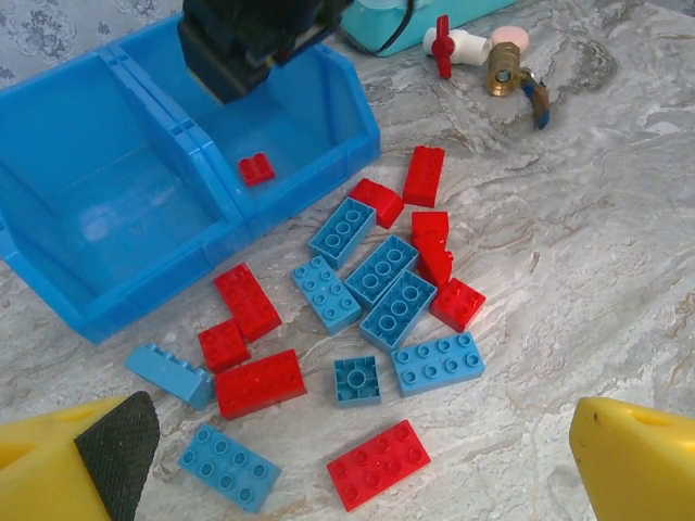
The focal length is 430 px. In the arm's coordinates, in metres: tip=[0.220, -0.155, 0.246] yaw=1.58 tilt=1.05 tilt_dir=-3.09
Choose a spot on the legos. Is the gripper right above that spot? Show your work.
Legos: pixel (375, 293)
Going straight down, the gripper lands at: (388, 509)
Error right in the image ≈ -0.005 m
Error up in the image ≈ 0.156 m
Image right, in the arm's axes = (cos(yaw), sin(yaw)) = (cos(1.58), sin(1.58)) = (-0.009, 1.000)
Image up, in the arm's axes = (-sin(yaw), cos(yaw)) = (-1.000, -0.009)
Move = error right * image right + error up * image up = -0.005 * (-0.009, 1.000) + 0.156 * (-1.000, -0.009) = (-0.156, -0.006) m
New position = tip + move = (0.220, -0.155) + (-0.156, -0.006) = (0.064, -0.161) m
Length of the move = sqrt((-0.156)^2 + (-0.006)^2) = 0.156 m
Lined up (within 0.02 m)? 0.156 >= 0.02, so no
